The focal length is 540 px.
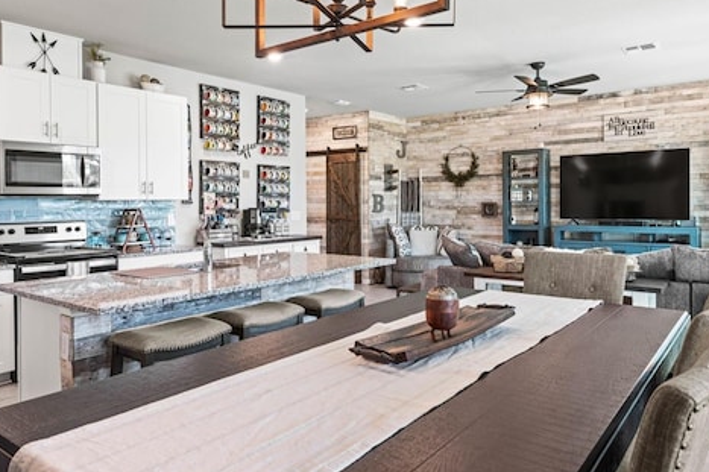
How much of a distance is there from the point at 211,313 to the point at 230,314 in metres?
0.17

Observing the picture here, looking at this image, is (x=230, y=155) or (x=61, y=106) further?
(x=230, y=155)

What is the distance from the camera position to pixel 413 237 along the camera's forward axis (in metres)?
8.49

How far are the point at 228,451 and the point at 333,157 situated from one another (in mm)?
7976

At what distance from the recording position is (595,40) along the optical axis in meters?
4.71

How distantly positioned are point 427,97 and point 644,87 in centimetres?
280

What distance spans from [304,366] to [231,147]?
4943mm

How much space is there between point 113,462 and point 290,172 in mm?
6028

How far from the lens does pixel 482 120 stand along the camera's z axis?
8308 millimetres

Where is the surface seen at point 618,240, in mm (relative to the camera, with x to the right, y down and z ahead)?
(3514, 54, 7088)

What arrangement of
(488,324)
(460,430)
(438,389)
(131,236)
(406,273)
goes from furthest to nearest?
(406,273) → (131,236) → (488,324) → (438,389) → (460,430)

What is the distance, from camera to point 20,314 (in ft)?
8.94

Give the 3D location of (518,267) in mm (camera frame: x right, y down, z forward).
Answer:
(1230, 235, 4024)

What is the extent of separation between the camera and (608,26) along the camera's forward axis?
4.35 meters

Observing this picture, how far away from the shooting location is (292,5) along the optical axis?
384 cm

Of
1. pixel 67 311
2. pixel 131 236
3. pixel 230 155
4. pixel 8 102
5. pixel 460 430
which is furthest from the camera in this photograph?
pixel 230 155

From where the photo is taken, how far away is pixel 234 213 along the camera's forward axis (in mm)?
6182

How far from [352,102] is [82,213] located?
399 centimetres

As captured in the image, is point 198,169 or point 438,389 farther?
point 198,169

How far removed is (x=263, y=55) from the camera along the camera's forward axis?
86.7 inches

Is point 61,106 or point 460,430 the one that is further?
point 61,106

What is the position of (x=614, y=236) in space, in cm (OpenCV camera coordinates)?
(348, -1, 714)

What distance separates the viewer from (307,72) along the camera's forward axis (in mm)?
5822
